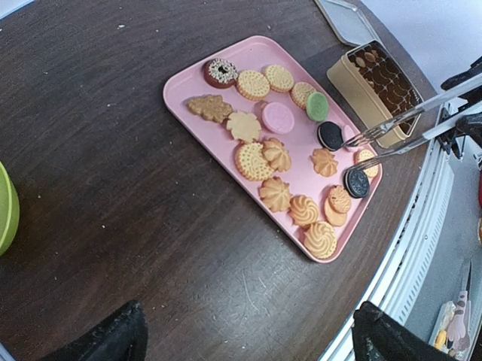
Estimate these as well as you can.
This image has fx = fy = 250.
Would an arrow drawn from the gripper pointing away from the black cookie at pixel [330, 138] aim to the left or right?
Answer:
left
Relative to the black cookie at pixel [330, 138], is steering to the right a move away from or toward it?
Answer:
toward
